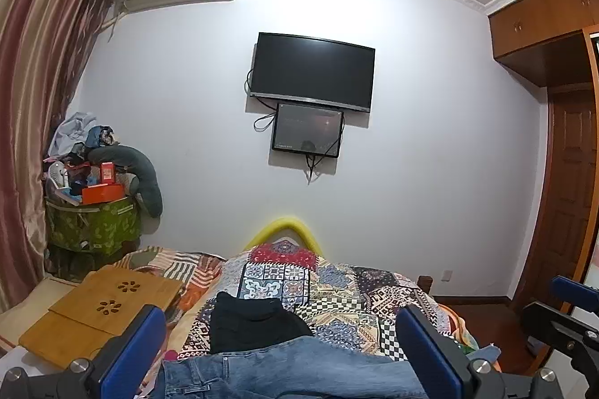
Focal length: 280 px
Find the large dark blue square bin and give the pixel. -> can't see any large dark blue square bin
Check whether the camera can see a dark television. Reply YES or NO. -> YES
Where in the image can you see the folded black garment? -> (255, 322)
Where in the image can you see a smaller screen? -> (308, 130)
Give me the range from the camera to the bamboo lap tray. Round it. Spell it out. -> sixty-two centimetres
